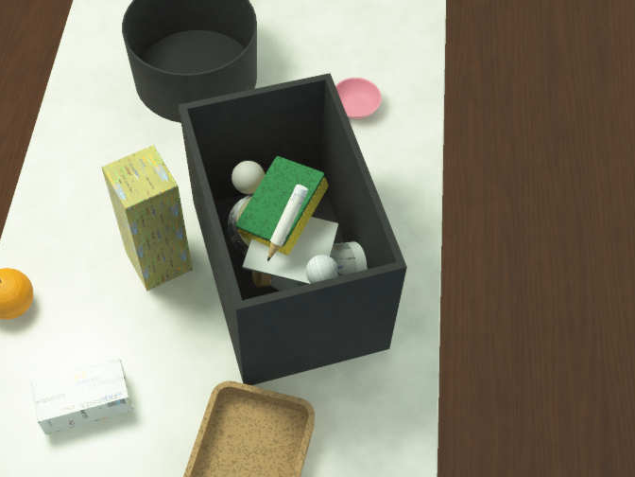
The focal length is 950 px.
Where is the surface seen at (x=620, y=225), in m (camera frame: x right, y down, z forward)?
(0.801, -0.034, 2.515)

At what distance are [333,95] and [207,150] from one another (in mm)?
190

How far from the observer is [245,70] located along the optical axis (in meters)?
1.419

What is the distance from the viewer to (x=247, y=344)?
1128mm

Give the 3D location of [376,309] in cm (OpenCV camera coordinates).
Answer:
(7.2, 8.7, 115.4)

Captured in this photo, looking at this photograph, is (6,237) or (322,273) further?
(6,237)

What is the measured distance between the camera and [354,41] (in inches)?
61.24

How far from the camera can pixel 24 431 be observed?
1196 mm

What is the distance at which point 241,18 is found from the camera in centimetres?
148.8

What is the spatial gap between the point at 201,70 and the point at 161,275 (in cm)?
38.5

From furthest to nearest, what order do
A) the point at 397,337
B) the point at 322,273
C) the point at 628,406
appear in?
the point at 628,406, the point at 397,337, the point at 322,273

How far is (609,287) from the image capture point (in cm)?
241.7

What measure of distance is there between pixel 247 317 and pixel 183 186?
38.4cm

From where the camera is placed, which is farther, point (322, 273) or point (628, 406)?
point (628, 406)

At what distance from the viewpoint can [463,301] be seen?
7.822 ft

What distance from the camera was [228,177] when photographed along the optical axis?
4.400 feet

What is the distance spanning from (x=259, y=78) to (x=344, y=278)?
21.44 inches

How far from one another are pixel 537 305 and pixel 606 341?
186 mm

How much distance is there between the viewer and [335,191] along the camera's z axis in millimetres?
1325

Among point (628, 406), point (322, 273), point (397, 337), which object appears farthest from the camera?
point (628, 406)

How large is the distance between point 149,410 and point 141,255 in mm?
199

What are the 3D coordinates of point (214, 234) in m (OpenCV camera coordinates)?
(-0.121, -0.005, 1.110)
